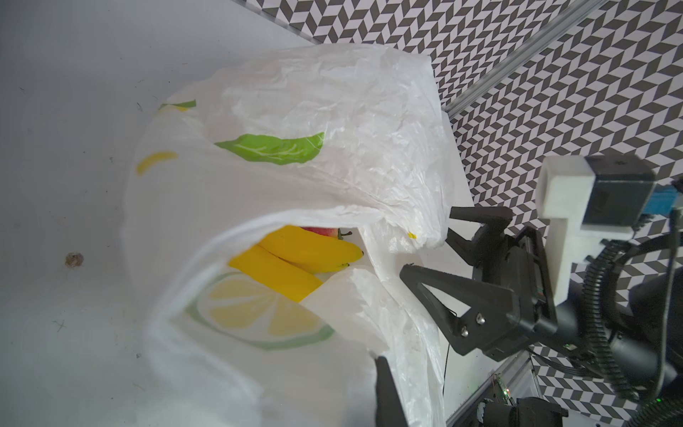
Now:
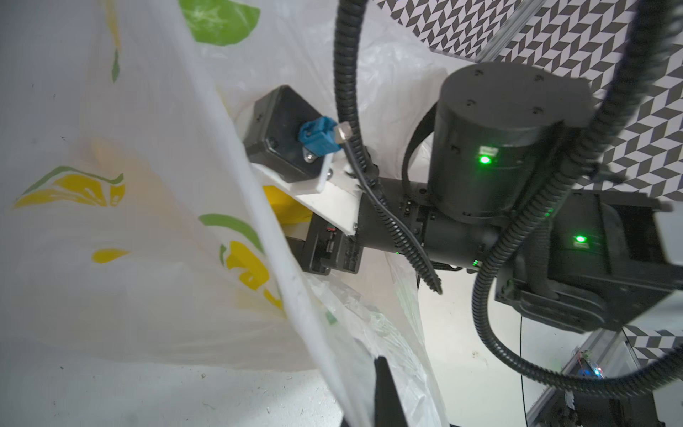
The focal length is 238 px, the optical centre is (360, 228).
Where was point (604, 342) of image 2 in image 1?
[515, 368]
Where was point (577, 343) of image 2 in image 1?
[493, 367]
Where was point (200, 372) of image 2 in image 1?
[144, 354]
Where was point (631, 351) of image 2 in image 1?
[535, 378]
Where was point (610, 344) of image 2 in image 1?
[519, 371]
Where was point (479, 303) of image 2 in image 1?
moved
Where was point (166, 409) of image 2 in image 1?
[101, 388]
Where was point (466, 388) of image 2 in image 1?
hidden
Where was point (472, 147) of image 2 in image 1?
moved
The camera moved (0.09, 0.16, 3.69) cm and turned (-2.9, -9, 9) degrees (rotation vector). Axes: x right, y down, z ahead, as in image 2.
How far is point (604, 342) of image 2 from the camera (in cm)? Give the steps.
Match in image 1: (515, 368)
Lens distortion: small, but non-square pixels can throw off triangulation
Depth by eye ~ 50.7 cm
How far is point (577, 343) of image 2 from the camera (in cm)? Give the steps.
Match in image 1: (493, 367)
Lens distortion: small, but non-square pixels can throw off triangulation
Depth by eye ~ 49.3 cm
